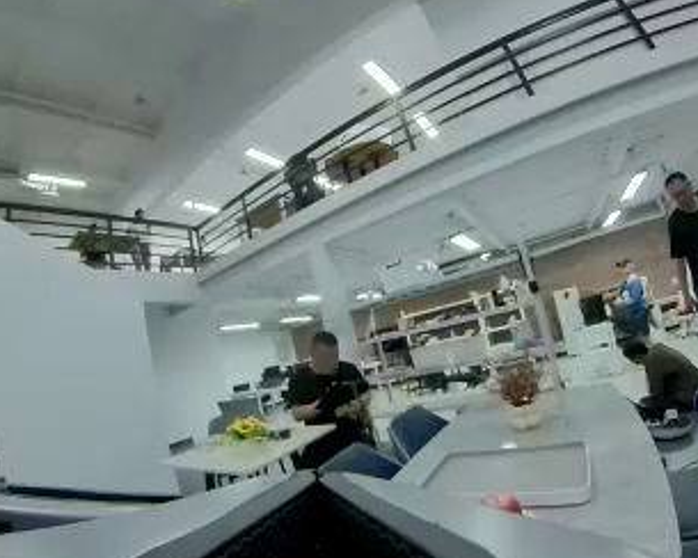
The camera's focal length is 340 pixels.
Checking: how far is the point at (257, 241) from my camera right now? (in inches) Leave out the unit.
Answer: 166.6
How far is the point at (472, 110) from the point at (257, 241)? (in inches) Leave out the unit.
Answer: 111.6
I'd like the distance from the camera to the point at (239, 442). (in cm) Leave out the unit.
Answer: 138.3
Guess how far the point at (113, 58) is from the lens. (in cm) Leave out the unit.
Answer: 371.1
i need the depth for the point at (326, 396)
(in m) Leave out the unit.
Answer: 1.957
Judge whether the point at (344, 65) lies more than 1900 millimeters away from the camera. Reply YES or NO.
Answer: YES
